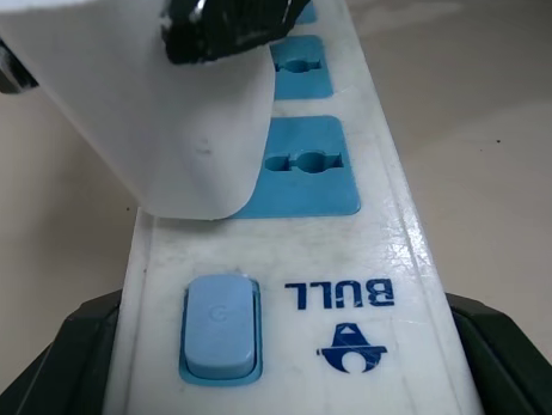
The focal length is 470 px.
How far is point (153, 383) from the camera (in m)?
0.071
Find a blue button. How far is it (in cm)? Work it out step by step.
Location: (220, 327)
Endpoints: (184, 327), (255, 327)
Apparent span = 255 - 184 = 71 px
True span ~ 1.1 cm
Distance = focal length * true span / apparent span = 470 * 1.1 / 71 = 7.3 cm
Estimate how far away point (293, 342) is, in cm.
7.4
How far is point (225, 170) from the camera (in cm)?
7.4
